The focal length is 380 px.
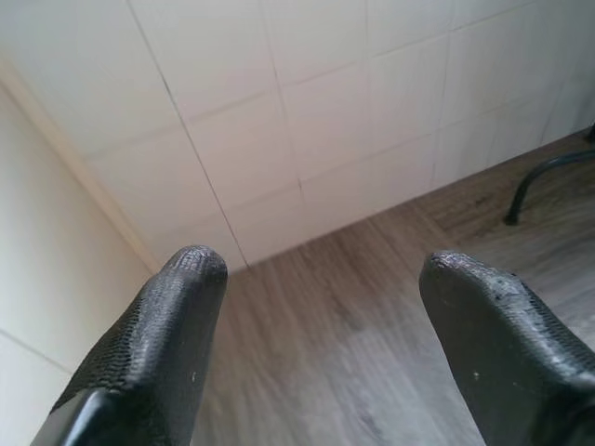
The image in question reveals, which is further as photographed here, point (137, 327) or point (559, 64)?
point (559, 64)

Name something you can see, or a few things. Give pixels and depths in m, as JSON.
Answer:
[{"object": "table leg", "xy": [522, 189], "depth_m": 0.901}]

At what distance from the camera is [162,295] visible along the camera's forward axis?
7.1 cm

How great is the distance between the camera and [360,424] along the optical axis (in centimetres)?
70.0

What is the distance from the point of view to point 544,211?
3.104ft

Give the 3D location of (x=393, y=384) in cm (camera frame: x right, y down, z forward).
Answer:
(18.1, 31.0, 73.4)

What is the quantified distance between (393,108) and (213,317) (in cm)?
82.7

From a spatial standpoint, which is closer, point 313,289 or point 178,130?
point 178,130

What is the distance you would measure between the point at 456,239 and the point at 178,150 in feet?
2.240

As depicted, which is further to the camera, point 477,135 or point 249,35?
point 477,135

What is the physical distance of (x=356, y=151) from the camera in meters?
0.878

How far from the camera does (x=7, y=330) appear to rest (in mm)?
368

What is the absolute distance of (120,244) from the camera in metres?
0.730

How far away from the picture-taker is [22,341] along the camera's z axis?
381 mm

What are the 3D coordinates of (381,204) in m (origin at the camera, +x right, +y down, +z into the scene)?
(0.222, -0.056, 1.038)

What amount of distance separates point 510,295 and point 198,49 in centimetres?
64.5

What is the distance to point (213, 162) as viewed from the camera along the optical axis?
760 millimetres

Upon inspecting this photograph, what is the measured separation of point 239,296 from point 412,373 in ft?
1.431
